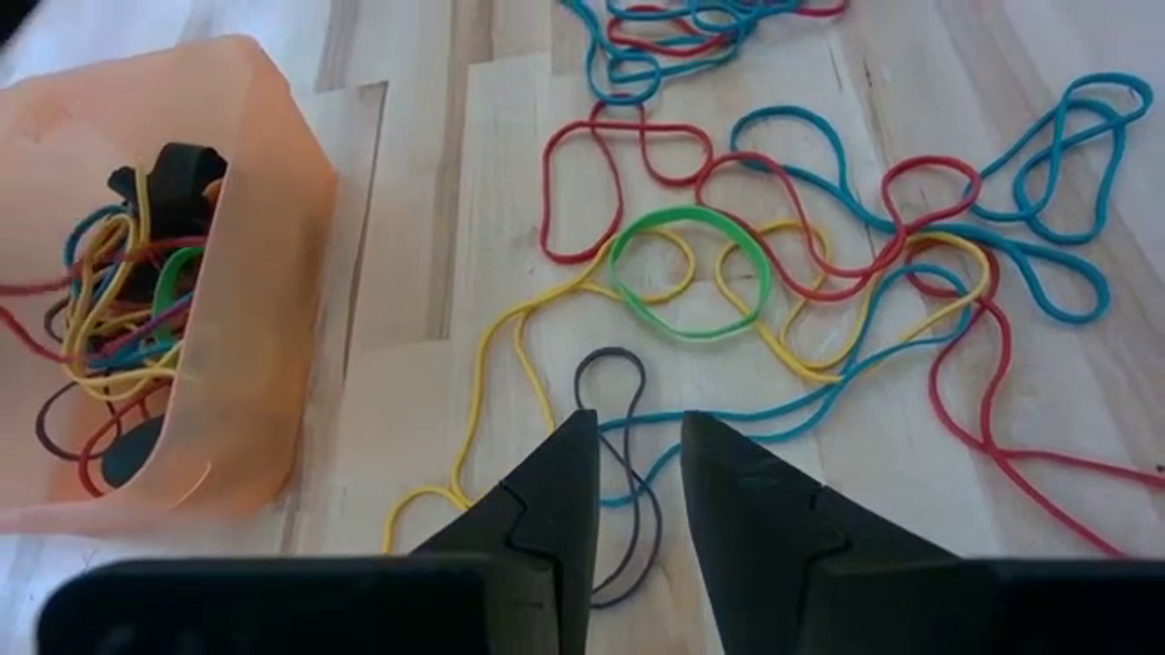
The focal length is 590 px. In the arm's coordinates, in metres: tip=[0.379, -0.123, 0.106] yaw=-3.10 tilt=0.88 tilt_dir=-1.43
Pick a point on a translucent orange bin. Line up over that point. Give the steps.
Translucent orange bin: at (91, 119)
Where the gripper would land: (655, 536)
Offset right in the image ≈ -0.239 m
Offset up in the image ≈ 0.175 m
Image right, in the arm's axes = (cos(yaw), sin(yaw)) = (cos(-3.10), sin(-3.10)) = (-0.999, -0.042)
Image up, in the arm's axes = (-sin(yaw), cos(yaw)) = (0.042, -0.999)
Move = offset right × image right + offset up × image up = -0.239 × (-0.999, -0.042) + 0.175 × (0.042, -0.999) = (0.246, -0.165) m
Goal = tip + move = (0.379, -0.123) + (0.246, -0.165) = (0.625, -0.288) m
Distance to move = √(0.246² + (-0.165)²) = 0.296 m
Already lined up (within 0.02 m)? 0.296 ≥ 0.02, so no
